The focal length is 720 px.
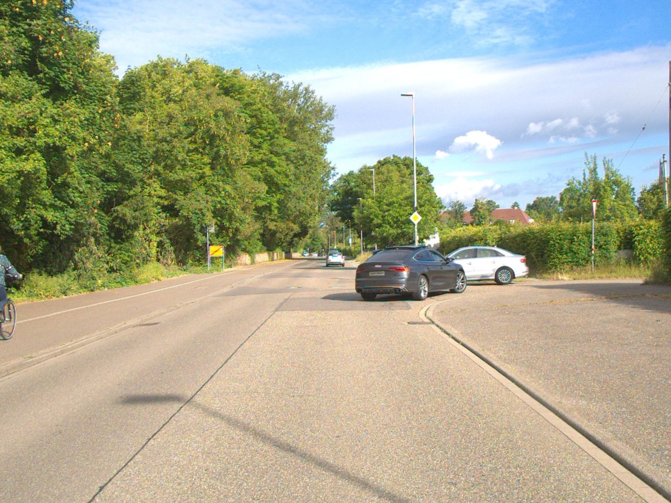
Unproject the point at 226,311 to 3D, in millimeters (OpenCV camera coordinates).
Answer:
(-2828, 1484, 18737)

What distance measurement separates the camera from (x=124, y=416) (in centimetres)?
693

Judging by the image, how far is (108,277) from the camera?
31.6 meters

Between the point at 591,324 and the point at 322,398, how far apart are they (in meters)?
6.80

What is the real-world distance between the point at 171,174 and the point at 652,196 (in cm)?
2933

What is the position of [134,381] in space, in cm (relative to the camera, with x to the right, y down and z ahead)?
(-246, 153, 886)

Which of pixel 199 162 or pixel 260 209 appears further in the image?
pixel 260 209

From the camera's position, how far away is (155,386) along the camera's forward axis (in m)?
8.51

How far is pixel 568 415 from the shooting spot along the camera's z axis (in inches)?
259

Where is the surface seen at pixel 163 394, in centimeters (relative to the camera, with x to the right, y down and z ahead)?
(-191, 151, 802)

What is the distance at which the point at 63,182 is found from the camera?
829 inches

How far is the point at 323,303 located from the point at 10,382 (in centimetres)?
989

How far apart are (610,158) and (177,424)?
36931 mm

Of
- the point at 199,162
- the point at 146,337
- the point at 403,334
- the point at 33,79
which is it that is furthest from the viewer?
the point at 199,162

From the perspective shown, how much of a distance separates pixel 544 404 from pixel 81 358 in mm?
7701

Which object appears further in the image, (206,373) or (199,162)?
(199,162)

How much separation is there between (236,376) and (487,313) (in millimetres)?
8299

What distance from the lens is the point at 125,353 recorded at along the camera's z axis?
11687mm

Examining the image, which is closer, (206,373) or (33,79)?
(206,373)

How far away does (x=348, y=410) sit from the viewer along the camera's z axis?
6931 mm

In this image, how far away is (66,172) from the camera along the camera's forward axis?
2174cm

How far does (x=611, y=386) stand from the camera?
7.64m

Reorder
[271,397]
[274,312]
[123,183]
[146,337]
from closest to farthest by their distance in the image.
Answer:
[271,397] < [146,337] < [274,312] < [123,183]
